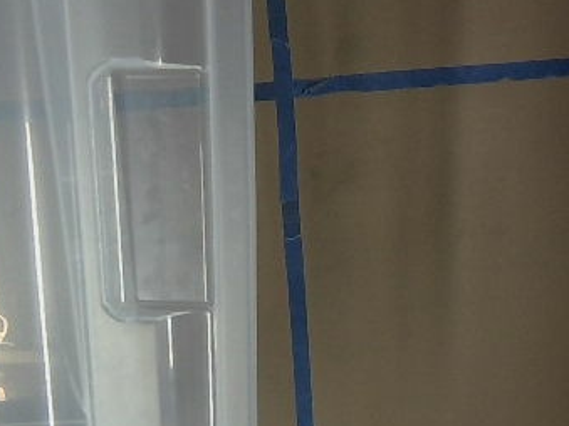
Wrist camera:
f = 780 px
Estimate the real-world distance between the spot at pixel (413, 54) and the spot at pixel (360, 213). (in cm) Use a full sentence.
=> Taking depth into account, the spot at pixel (413, 54) and the spot at pixel (360, 213) are 9.2 centimeters apart.
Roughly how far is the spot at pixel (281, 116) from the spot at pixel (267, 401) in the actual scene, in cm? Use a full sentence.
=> As the crow flies, the spot at pixel (281, 116) to the spot at pixel (267, 401) is 17.1 centimeters.
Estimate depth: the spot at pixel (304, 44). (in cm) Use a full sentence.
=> The depth of the spot at pixel (304, 44) is 42.8 centimeters.
